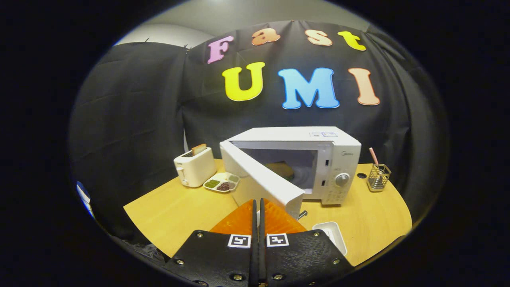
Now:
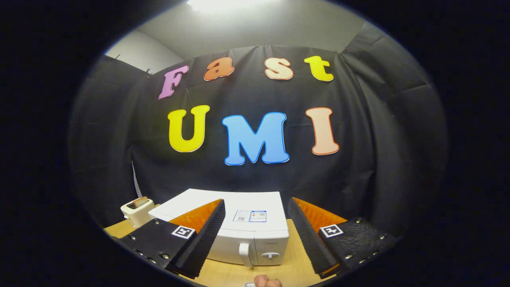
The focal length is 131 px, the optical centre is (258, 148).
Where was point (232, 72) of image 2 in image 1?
[279, 38]
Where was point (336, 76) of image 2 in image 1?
[367, 48]
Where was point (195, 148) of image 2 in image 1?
[254, 96]
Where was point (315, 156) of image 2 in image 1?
[360, 105]
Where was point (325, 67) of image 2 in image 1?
[356, 40]
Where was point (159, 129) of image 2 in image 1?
[213, 86]
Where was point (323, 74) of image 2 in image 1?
[357, 45]
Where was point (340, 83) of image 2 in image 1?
[372, 53]
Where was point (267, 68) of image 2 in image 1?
[308, 37]
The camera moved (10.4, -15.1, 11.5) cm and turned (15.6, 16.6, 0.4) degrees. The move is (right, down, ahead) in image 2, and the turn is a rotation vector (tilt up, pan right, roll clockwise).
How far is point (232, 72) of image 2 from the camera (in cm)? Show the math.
Match in image 1: (279, 38)
Lens distortion: too large to triangulate
Depth by eye ≈ 70.8 cm
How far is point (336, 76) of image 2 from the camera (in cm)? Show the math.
Match in image 1: (367, 48)
Lens distortion: too large to triangulate
Depth by eye ≈ 64.4 cm
